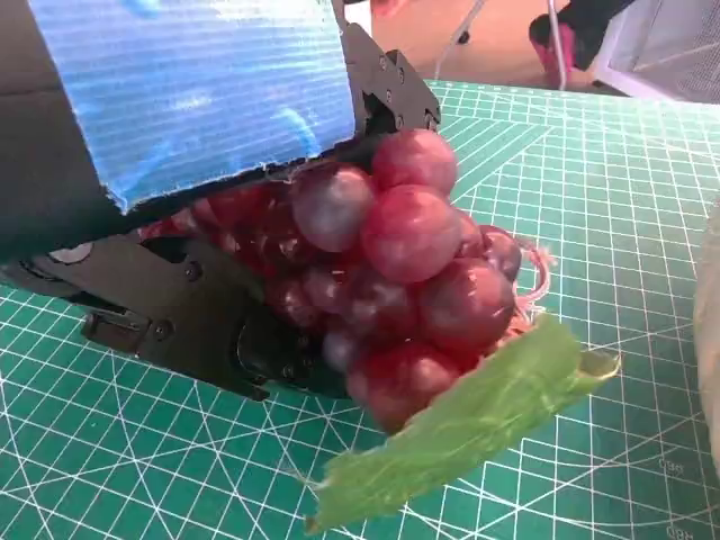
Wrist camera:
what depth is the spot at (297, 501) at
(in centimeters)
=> about 11.5 cm
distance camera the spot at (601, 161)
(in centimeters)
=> about 20.7 cm
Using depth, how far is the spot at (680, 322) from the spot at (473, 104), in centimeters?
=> about 15.8 cm
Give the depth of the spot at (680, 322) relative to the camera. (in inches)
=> about 5.7 in
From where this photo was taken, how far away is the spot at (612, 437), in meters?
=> about 0.121 m
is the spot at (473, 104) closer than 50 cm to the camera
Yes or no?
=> yes
